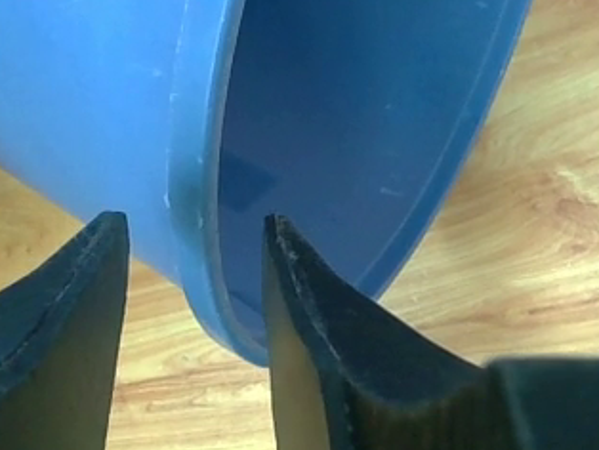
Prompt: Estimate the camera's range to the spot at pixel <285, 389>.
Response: 10.7 cm.

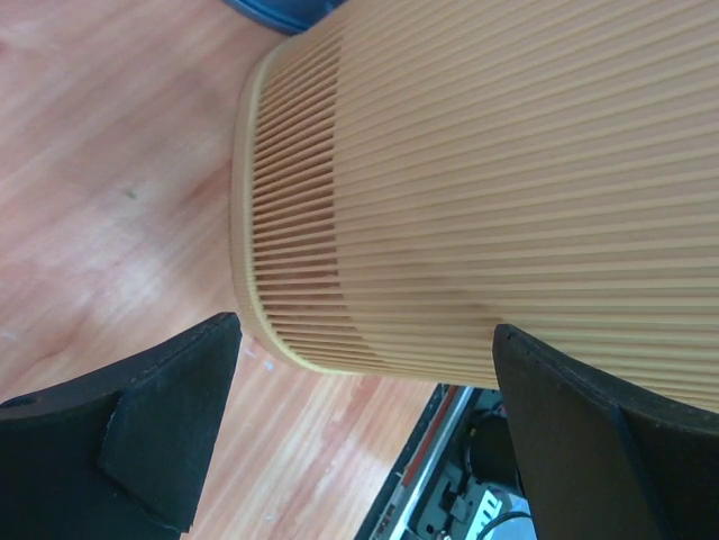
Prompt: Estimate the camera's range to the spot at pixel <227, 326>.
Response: 13.6 cm.

